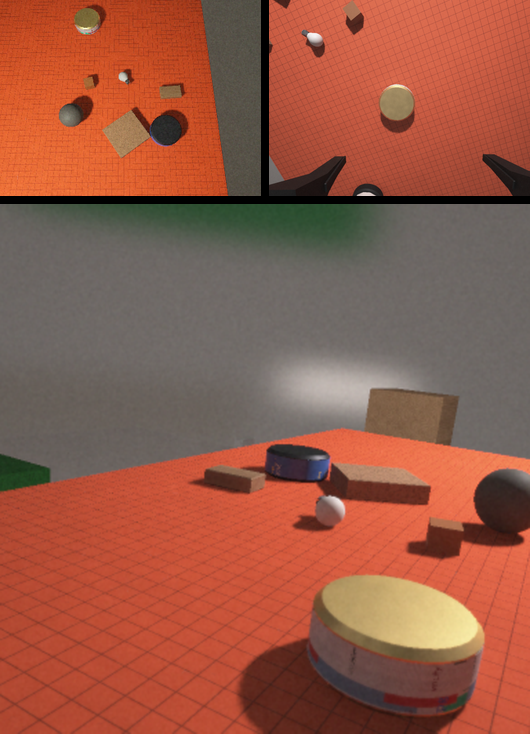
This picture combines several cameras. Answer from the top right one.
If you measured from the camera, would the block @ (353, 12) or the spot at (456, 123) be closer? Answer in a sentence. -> Pretty sure it's the block @ (353, 12).
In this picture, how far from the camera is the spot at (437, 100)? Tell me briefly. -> 13.5 inches from the camera.
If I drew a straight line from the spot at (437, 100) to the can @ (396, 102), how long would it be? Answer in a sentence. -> That's roughly 4.2 inches.
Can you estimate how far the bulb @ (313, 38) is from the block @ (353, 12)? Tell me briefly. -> About 4.0 inches, straight-line.
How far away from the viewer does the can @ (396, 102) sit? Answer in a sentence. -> The can @ (396, 102) sits about 12.2 inches away.
